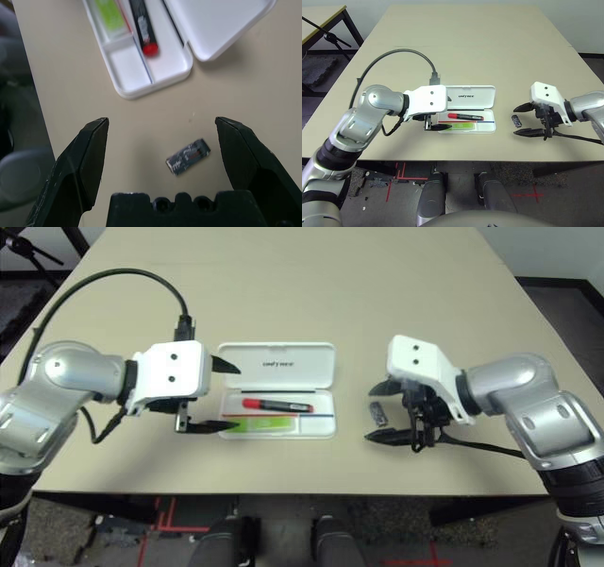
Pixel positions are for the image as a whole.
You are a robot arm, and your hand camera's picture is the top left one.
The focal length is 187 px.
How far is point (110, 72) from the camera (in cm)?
20.0
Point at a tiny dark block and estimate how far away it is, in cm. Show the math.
Pixel: (188, 156)
Endpoints: (169, 168), (207, 144)
Size in the image = √((207 − 169)² + (168 − 144)²) = 45 px
Real size ≈ 4.4 cm
Depth = focal length × real size / size in the image = 187 × 4.4 / 45 = 18.3 cm
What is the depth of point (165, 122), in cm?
19.5
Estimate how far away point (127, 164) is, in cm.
18.7
